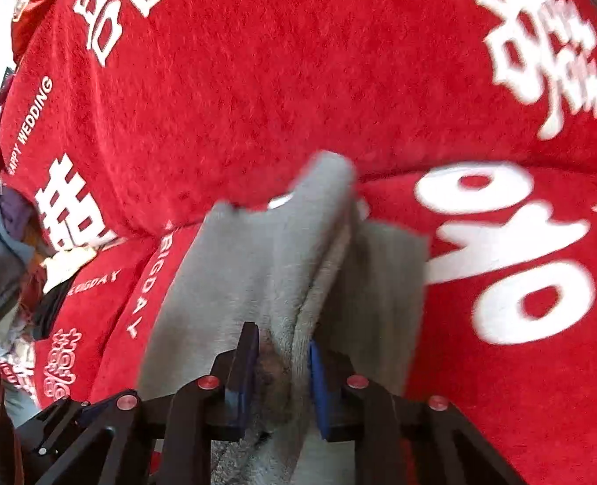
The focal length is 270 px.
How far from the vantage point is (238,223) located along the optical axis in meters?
0.294

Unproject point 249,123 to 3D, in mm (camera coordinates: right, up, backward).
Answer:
(-45, 114, -239)

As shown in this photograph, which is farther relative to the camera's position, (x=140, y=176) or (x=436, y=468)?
(x=140, y=176)

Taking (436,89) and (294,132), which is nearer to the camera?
(436,89)

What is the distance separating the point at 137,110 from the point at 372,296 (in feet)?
1.047

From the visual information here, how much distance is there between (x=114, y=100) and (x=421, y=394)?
438 mm

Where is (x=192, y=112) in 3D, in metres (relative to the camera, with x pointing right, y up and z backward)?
(-0.106, 0.136, -0.240)

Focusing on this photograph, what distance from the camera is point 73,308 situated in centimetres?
44.7

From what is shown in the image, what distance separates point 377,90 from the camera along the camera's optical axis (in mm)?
190

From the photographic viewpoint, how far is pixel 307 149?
25.2cm

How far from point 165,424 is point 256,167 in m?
0.259

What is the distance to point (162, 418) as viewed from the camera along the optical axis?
59mm

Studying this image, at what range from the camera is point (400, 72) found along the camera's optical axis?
17.3 cm

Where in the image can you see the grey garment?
(288, 271)

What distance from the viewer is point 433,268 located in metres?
0.195

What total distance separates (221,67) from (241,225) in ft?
0.549

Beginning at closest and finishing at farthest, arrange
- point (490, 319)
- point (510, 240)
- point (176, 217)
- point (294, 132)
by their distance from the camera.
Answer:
point (490, 319) < point (510, 240) < point (294, 132) < point (176, 217)

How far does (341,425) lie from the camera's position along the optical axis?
6.2 centimetres
